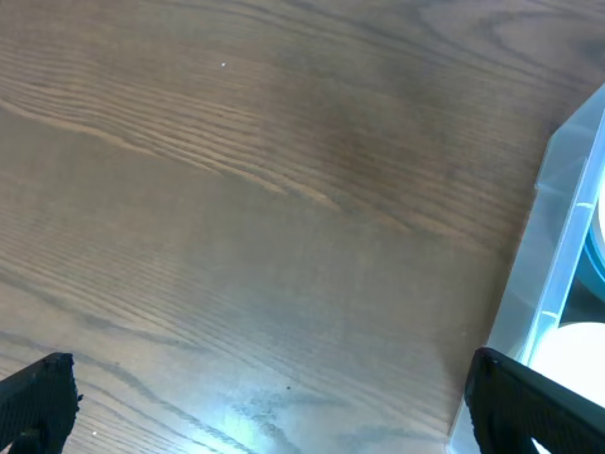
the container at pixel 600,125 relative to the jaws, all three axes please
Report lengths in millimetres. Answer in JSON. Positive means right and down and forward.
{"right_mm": 227, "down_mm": -14, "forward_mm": 204}
